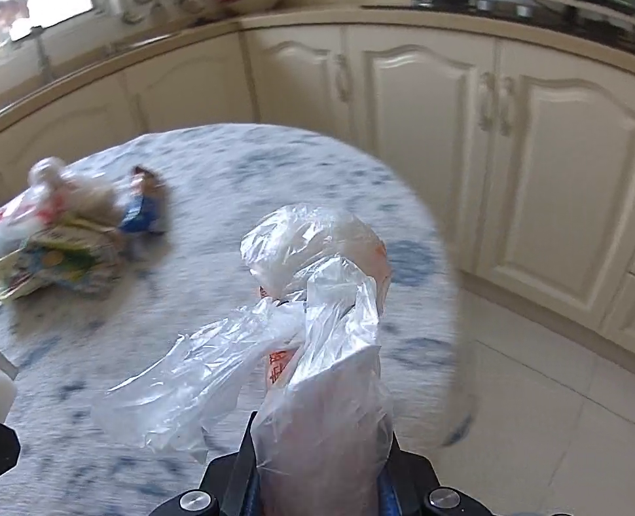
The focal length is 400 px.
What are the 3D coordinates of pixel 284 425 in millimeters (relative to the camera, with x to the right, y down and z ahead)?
(-7, 36, 81)

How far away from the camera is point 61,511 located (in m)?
0.12

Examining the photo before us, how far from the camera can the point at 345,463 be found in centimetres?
8.0

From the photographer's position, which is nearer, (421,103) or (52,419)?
(52,419)

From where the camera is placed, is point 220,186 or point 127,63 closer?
point 220,186

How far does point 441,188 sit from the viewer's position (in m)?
0.99

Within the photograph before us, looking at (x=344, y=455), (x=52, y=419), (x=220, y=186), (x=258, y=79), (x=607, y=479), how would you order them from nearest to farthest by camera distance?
(x=344, y=455)
(x=52, y=419)
(x=220, y=186)
(x=607, y=479)
(x=258, y=79)

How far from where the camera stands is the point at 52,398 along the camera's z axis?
0.546 feet

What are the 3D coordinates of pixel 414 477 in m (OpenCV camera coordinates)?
(0.022, 0.048, 0.078)

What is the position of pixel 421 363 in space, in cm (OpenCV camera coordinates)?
(4.4, 4.4, 16.3)

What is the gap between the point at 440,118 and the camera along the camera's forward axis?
0.88 metres

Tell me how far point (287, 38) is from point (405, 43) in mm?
366

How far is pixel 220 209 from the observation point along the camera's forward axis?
0.931ft

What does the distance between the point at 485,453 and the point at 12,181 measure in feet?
4.09

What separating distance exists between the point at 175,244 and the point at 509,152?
791mm

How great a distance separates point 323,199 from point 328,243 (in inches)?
6.36

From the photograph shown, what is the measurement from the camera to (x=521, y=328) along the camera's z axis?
3.284ft

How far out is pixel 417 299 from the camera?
19.2 cm

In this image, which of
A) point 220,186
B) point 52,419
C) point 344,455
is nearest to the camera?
point 344,455

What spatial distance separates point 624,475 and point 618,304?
1.333 feet

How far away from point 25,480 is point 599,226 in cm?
98.4

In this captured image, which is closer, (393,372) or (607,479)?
(393,372)

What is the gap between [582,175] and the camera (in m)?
0.71
